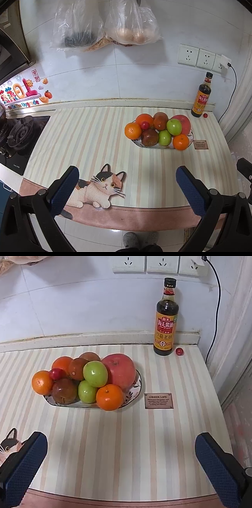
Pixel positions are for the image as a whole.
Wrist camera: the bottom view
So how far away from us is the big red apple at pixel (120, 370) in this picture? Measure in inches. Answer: 16.8 in
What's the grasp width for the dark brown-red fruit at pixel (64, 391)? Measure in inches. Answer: 2.5 in
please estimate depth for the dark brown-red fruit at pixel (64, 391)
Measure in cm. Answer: 41.7 cm
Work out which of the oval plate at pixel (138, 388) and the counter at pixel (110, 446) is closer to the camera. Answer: The counter
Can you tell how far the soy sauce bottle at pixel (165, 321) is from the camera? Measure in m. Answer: 0.467 m
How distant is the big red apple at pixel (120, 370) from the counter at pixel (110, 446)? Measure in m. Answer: 0.178 m
